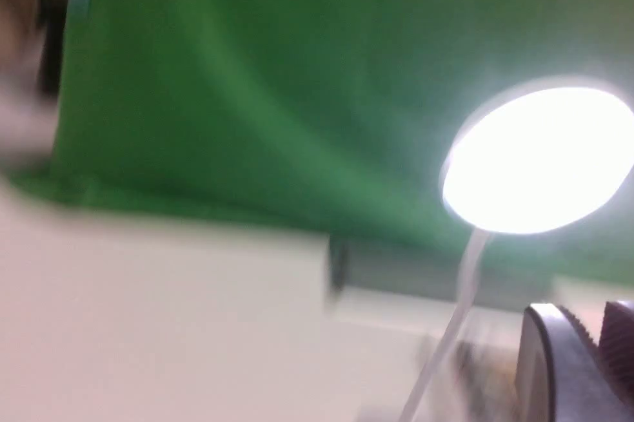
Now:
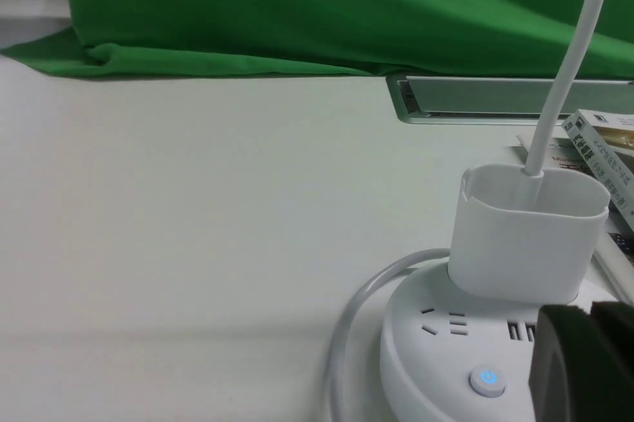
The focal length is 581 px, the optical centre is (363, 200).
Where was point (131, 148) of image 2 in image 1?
[92, 296]
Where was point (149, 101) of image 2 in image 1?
[116, 240]
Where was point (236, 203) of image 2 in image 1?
[176, 374]
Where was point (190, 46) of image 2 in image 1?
[162, 185]
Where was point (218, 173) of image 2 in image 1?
[166, 336]
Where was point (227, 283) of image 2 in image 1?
out of view
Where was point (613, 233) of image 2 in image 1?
out of view
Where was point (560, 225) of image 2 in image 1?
out of view
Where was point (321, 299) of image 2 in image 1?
out of view
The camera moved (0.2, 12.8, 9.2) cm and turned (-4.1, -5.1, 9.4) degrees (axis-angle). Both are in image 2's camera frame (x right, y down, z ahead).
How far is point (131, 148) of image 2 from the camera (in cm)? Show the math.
Match in image 1: (92, 296)
Lens distortion: small
With the camera's turn undone = (92, 296) rotated by (4.1, 5.1, -9.4) degrees = (170, 288)
Disparity in y = 288 - 148 = 140 px
Pixels from centre = 288 - 200 = 88 px
Depth = (focal length * move down - pixels from centre * move ahead) / disparity = (581 * 12.8 - 88 * 9.2) / 140 = (7436.8 - 809.6) / 140 = 6627.2 / 140 = 47.3 cm
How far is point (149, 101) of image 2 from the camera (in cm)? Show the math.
Match in image 1: (116, 240)
Lens distortion: small
With the camera's turn undone = (116, 240) rotated by (4.1, 5.1, -9.4) degrees = (182, 232)
Disparity in y = 232 - 101 = 131 px
Pixels from centre = 232 - 200 = 32 px
Depth = (focal length * move down - pixels from centre * move ahead) / disparity = (581 * 12.8 - 32 * 9.2) / 131 = (7436.8 - 294.4) / 131 = 7142.4 / 131 = 54.5 cm
